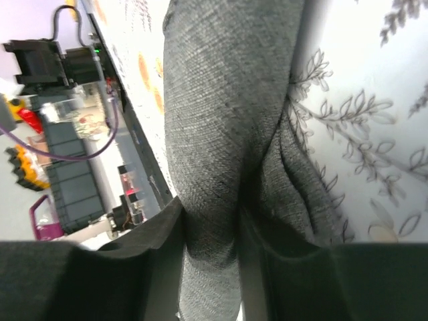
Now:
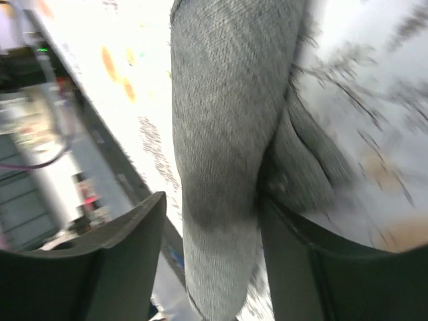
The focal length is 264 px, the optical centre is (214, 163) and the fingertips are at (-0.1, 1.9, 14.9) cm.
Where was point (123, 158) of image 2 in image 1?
[153, 161]
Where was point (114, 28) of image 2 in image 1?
[148, 39]
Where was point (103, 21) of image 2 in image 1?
[140, 30]
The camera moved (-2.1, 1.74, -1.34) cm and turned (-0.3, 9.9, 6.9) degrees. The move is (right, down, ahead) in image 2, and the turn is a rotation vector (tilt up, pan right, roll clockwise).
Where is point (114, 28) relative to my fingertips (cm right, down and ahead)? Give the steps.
Same point in image 1: (148, 39)
Lens distortion: small
With the camera's turn undone = (148, 39) rotated by (0.3, -9.9, -6.9) degrees = (81, 41)
Shift in x = 81 − 114 = -33 px
Pixels from centre = 81 − 214 = -133 px
Depth = (focal length × move right − pixels from centre × move ahead) / shift = (264 × (-2.1) − (-133) × (-1.34)) / (-33) = (-554.4 − 178.22) / (-33) = -732.62 / (-33) = 22.2 cm
Right of the camera ≈ -8.5 cm
Down from the camera ≈ -11.5 cm
Offset = (right, down, depth) − fingertips = (-8.5, -11.5, 22.2) − (-0.1, 1.9, 14.9) = (-8.4, -13.4, 7.3) cm
Would the fingertips close on that exact spot? no
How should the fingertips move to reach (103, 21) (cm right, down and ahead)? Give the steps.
Same point in image 1: (140, 30)
Lens distortion: small
With the camera's turn undone = (140, 30) rotated by (0.3, -9.9, -6.9) degrees = (70, 32)
Shift in x = 70 − 103 = -33 px
Pixels from centre = 70 − 214 = -144 px
Depth = (focal length × move right − pixels from centre × move ahead) / shift = (264 × (-2.1) − (-144) × (-1.34)) / (-33) = (-554.4 − 192.96) / (-33) = -747.36 / (-33) = 22.6 cm
Right of the camera ≈ -9.6 cm
Down from the camera ≈ -12.4 cm
Offset = (right, down, depth) − fingertips = (-9.6, -12.4, 22.6) − (-0.1, 1.9, 14.9) = (-9.5, -14.3, 7.7) cm
Would the fingertips close on that exact spot? no
